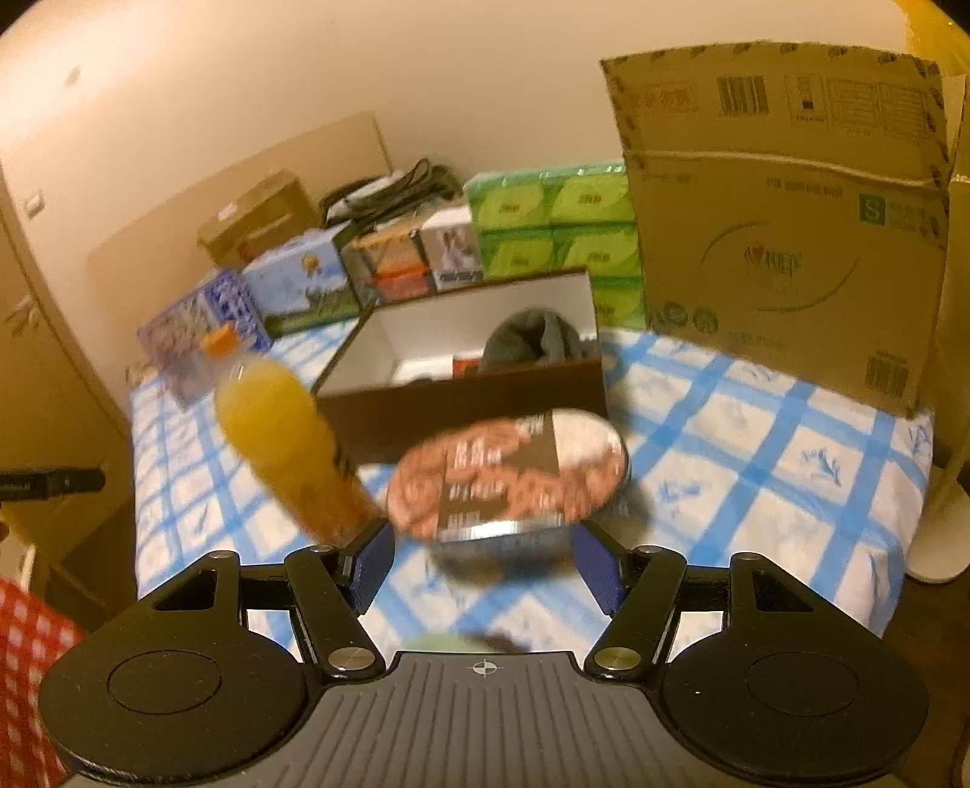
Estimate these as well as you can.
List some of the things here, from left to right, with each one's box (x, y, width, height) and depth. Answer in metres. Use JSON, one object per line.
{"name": "small cardboard box", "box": [199, 170, 122, 99], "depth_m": 1.388}
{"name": "yellow bottle", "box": [203, 326, 175, 220], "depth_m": 0.342}
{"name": "small cardboard box", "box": [242, 223, 118, 113], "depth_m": 0.946}
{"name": "brown open box", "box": [312, 270, 295, 194], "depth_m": 0.471}
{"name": "black cable bundle", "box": [319, 158, 143, 77], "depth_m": 1.461}
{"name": "small cardboard box", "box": [344, 211, 90, 91], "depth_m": 0.877}
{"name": "oval food tin", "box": [387, 409, 242, 151], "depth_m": 0.367}
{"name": "small cardboard box", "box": [420, 204, 64, 86], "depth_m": 0.760}
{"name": "light green object", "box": [469, 181, 80, 51], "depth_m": 0.633}
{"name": "light green object", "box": [478, 230, 79, 49], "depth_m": 0.678}
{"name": "dark gray cloth", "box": [479, 309, 104, 62], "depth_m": 0.567}
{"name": "light green object", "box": [550, 172, 85, 53], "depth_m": 0.572}
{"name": "light green object", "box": [554, 225, 87, 53], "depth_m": 0.601}
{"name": "light green object", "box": [592, 277, 54, 53], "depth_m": 0.640}

